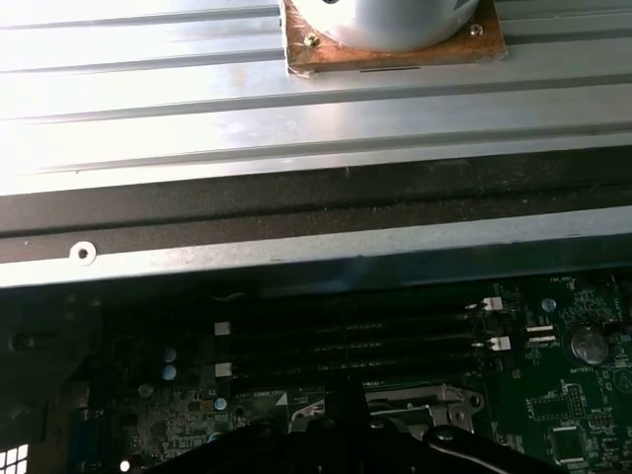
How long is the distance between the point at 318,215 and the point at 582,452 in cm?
22.1

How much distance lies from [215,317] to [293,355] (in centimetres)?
4.9

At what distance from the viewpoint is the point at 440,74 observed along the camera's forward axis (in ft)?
0.923

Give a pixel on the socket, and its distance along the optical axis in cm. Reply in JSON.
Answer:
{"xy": [395, 400], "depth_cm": 20.7}

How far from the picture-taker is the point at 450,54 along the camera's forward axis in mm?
278

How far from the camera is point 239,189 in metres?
0.077

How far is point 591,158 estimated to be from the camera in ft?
0.260

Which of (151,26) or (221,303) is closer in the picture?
(221,303)

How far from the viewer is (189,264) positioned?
0.075m

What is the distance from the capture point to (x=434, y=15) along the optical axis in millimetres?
257

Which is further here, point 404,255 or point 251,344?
point 251,344

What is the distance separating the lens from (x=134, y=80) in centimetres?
28.1

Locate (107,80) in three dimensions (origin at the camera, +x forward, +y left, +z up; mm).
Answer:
(281, 152, 118)

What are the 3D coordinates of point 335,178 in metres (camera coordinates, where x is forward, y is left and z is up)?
(0.078, -0.004, 0.013)

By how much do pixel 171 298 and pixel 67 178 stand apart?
13.5 centimetres

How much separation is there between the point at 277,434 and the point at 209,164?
0.679 feet

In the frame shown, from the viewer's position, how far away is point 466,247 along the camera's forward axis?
78 millimetres

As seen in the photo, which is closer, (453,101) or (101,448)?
(101,448)
